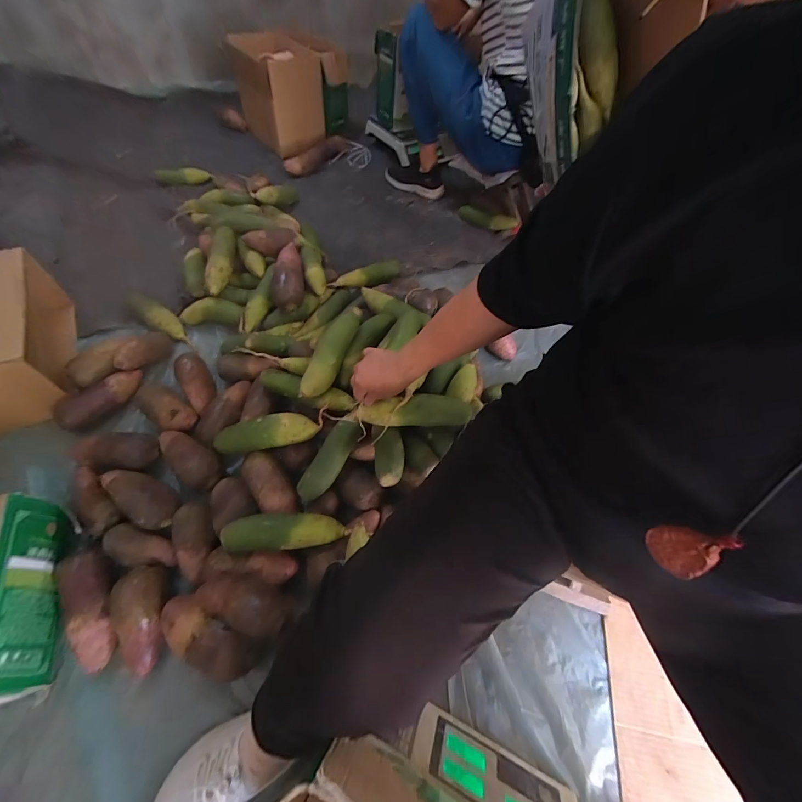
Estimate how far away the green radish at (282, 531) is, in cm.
57.9
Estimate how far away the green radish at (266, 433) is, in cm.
66.2
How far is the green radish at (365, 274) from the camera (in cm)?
99.7
